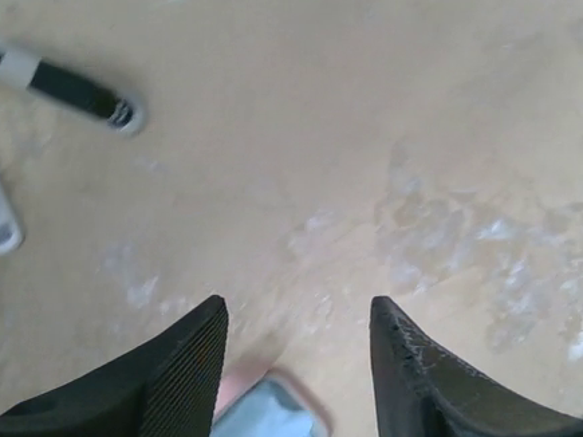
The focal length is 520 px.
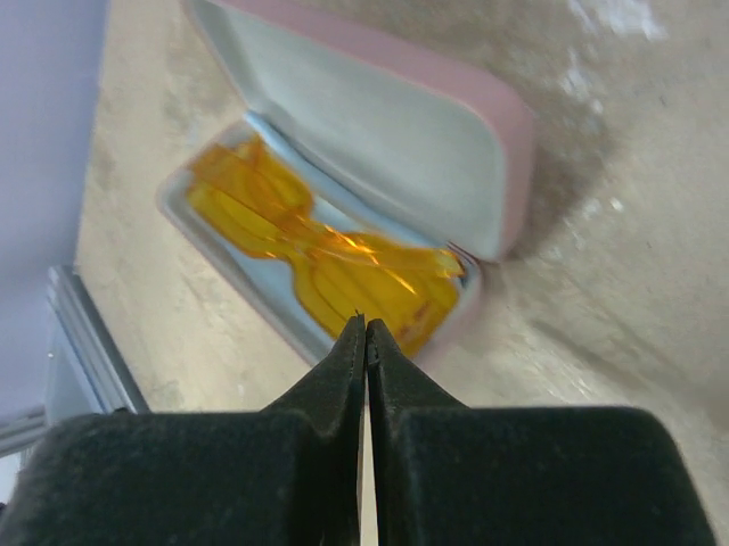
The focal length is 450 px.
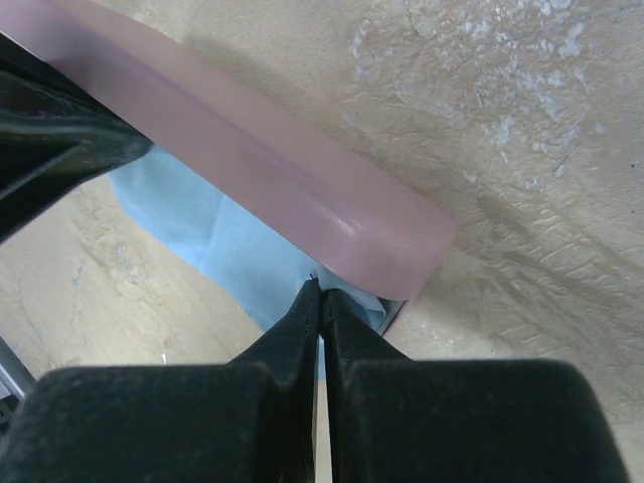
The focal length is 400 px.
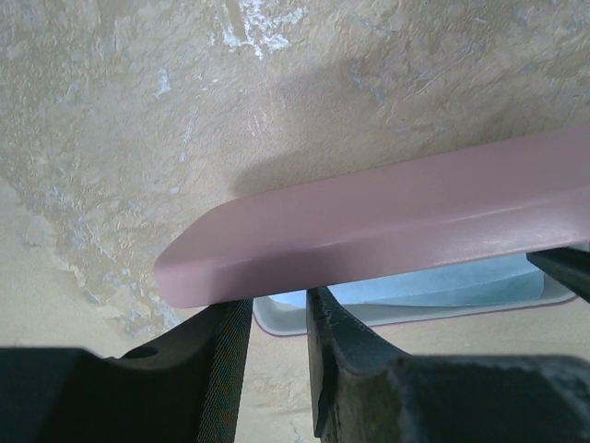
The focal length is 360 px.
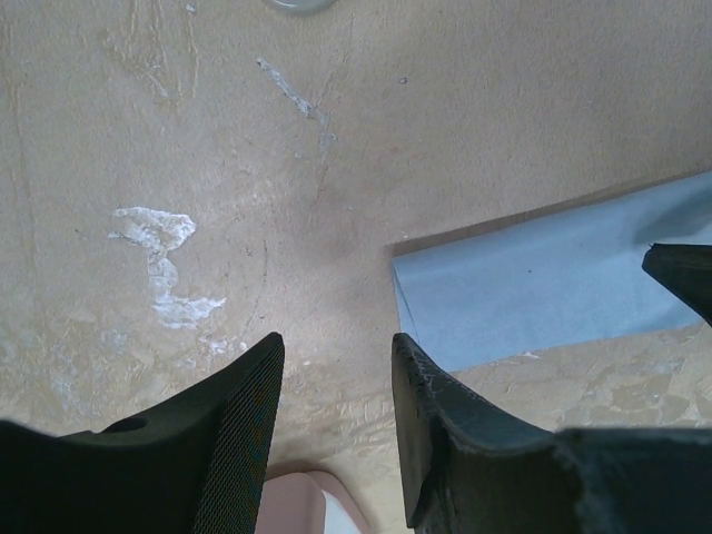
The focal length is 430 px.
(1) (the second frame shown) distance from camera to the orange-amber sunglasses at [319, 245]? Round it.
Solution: That's 7 inches.
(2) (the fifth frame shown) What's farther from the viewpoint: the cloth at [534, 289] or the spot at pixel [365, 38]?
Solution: That's the cloth at [534, 289].
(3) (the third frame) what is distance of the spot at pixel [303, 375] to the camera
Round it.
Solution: It's roughly 3 inches from the lens.
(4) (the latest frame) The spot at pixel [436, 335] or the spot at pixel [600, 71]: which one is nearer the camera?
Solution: The closer one is the spot at pixel [600, 71].
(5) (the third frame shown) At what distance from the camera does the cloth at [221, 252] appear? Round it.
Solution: 7 inches from the camera.
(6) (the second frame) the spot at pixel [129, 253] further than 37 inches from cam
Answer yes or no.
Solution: no
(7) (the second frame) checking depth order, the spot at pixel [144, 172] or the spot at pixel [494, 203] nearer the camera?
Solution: The spot at pixel [494, 203].
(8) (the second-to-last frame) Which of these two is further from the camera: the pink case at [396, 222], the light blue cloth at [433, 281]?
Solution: Looks like the light blue cloth.
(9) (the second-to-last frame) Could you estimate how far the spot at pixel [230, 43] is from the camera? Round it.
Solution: I'd say 6 inches.
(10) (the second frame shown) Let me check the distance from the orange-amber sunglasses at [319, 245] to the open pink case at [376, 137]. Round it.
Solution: About 2 inches apart.
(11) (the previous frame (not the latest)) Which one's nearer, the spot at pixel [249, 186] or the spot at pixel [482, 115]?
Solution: The spot at pixel [482, 115] is in front.
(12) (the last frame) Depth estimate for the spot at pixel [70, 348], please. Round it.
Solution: 8 inches, roughly.
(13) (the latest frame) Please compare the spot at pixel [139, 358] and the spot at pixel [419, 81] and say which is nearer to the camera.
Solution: That would be the spot at pixel [419, 81].
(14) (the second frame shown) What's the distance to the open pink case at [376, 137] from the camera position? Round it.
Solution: I'd say 7 inches.
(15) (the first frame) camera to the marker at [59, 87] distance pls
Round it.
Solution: About 16 inches from the camera.
